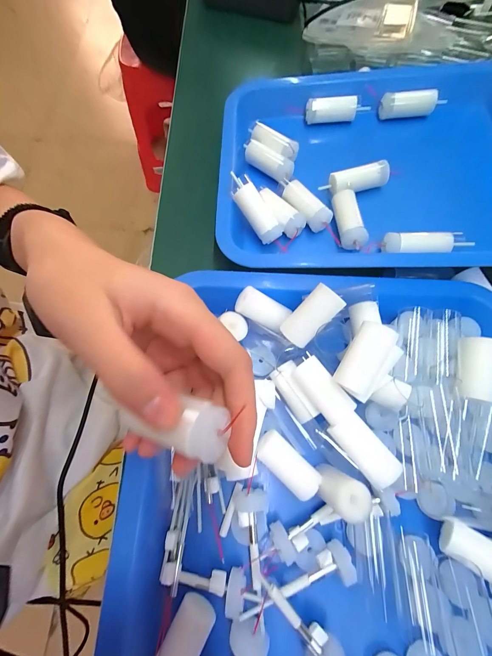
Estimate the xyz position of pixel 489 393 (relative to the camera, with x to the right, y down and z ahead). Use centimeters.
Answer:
(15.9, 4.3, 17.6)

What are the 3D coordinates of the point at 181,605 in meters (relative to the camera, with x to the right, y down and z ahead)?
(-0.036, 0.154, 0.150)

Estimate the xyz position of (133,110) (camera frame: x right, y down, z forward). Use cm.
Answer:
(-39.7, -76.4, 94.7)

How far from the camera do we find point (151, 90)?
0.863 m

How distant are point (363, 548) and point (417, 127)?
38.4 centimetres

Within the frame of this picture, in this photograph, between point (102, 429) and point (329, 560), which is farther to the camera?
point (102, 429)

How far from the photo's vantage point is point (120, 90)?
1003 millimetres

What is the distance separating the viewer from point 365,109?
0.281 m

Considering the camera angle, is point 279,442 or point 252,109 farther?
point 252,109

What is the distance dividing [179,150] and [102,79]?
2.646 ft

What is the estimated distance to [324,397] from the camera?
0.163 m

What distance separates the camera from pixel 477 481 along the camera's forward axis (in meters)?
0.175

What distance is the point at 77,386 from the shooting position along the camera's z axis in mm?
336

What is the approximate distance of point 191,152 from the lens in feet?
1.848

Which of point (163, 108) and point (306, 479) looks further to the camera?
point (163, 108)

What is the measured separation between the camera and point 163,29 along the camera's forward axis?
0.694m

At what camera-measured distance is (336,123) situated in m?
0.287

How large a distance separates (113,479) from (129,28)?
3.520 feet

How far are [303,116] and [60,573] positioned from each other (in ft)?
1.763

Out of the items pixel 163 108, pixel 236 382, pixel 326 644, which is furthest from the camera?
pixel 163 108

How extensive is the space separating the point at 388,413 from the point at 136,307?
17.7 centimetres

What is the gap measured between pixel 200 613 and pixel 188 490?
60 millimetres

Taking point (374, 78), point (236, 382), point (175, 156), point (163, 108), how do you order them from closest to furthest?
point (236, 382) → point (374, 78) → point (175, 156) → point (163, 108)
